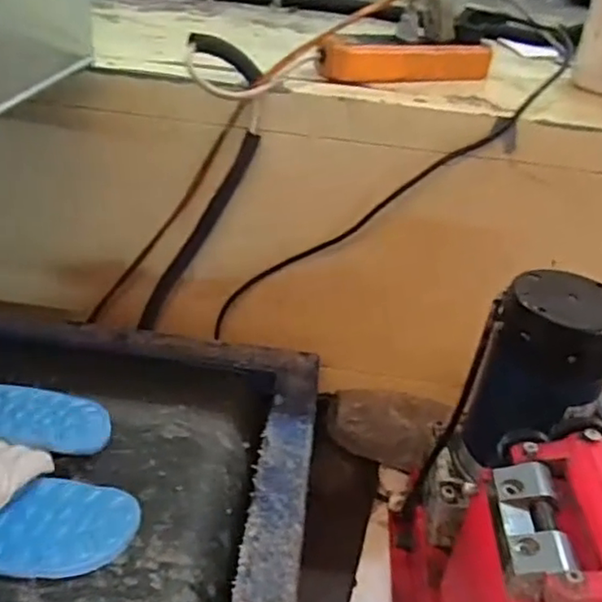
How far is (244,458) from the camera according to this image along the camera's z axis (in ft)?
1.891

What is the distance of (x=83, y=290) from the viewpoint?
2.250 feet

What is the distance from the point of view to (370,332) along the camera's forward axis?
0.681m

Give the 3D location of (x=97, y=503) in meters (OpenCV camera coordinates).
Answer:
(-0.159, 0.158, 0.491)

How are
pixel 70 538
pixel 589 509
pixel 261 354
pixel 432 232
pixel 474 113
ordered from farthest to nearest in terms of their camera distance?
pixel 261 354
pixel 432 232
pixel 474 113
pixel 70 538
pixel 589 509

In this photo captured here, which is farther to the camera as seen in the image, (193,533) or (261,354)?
(261,354)

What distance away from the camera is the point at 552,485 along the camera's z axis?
15.75 inches

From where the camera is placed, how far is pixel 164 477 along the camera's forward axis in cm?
53.1

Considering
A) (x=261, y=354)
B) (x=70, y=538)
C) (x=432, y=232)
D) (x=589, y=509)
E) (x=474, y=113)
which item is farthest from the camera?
(x=261, y=354)

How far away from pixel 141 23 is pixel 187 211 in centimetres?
27.5

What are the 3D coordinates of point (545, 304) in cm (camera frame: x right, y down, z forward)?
(17.6, 0.3, 45.4)

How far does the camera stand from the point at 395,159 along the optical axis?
57.2cm

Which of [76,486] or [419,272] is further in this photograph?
[419,272]

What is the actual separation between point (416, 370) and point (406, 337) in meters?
0.041

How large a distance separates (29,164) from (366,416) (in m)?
0.428

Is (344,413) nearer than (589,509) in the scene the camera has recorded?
No

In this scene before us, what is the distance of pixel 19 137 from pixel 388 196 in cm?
36.7

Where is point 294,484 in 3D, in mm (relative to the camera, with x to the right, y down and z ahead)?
(-5, 154, 527)

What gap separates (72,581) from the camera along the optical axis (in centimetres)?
44.4

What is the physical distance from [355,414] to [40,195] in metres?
0.397

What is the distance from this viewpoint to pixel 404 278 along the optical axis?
0.640m

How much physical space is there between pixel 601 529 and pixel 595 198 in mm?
327

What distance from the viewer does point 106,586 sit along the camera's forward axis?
1.459ft
